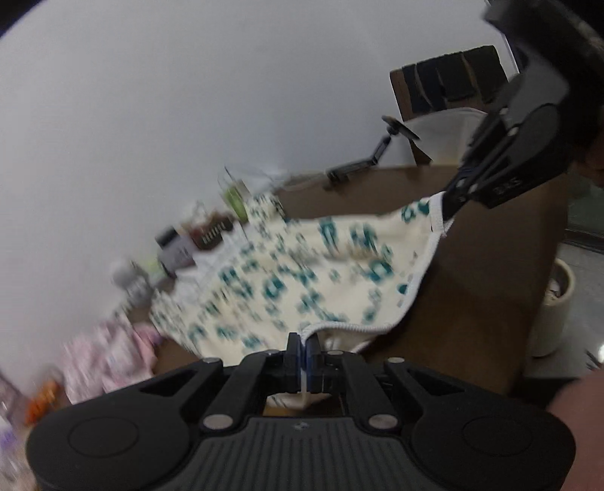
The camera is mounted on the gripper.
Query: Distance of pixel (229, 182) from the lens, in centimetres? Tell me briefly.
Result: Depth: 81.8 cm.
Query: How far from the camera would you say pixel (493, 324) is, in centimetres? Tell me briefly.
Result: Around 16.0 cm.
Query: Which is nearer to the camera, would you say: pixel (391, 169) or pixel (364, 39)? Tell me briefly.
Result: Pixel (391, 169) is nearer.
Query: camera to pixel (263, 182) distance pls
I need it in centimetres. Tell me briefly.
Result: About 82.1 cm from the camera.
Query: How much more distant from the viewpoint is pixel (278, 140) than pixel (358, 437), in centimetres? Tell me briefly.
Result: Estimated 80.6 cm.
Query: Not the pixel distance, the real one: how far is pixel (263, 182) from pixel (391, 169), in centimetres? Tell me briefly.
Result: 46.0 cm
